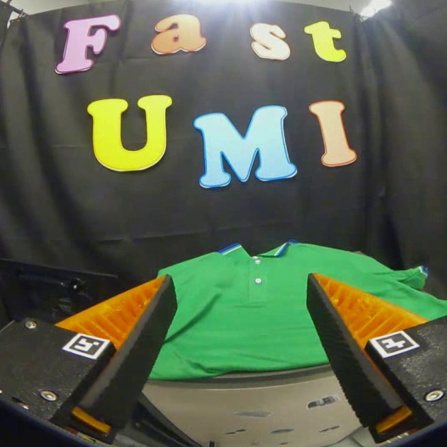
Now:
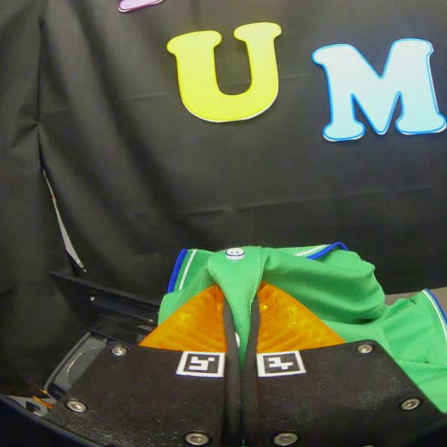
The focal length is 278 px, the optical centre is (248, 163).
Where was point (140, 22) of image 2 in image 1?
[70, 83]
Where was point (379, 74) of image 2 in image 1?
[242, 135]
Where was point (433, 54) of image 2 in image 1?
[286, 118]
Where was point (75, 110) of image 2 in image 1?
[12, 149]
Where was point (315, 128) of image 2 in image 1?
[194, 177]
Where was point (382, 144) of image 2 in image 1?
[245, 189]
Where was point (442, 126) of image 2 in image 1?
[292, 173]
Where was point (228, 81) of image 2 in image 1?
[129, 140]
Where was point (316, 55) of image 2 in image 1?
[197, 122]
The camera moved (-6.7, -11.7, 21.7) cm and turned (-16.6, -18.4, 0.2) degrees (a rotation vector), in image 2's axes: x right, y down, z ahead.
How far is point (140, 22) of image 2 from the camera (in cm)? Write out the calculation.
Match in image 1: (70, 83)
Lens distortion: too large to triangulate
Depth ≈ 71.0 cm
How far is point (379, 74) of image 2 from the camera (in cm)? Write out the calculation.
Match in image 1: (242, 135)
Lens distortion: too large to triangulate
Depth ≈ 66.5 cm
